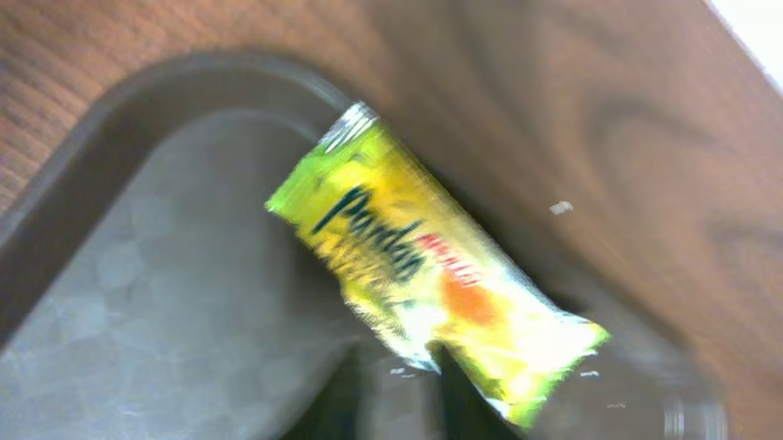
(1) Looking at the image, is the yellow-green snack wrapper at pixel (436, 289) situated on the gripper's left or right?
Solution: Right
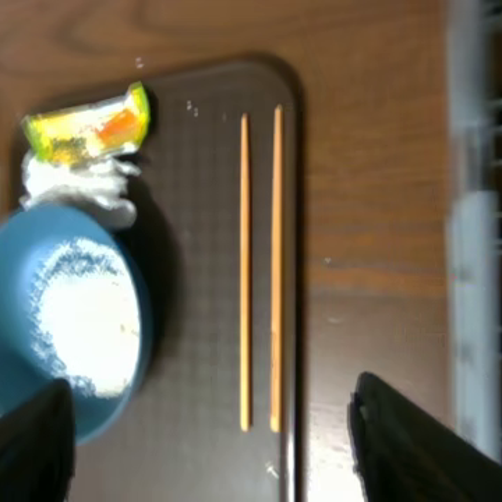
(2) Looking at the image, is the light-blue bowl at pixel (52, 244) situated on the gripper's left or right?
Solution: Left
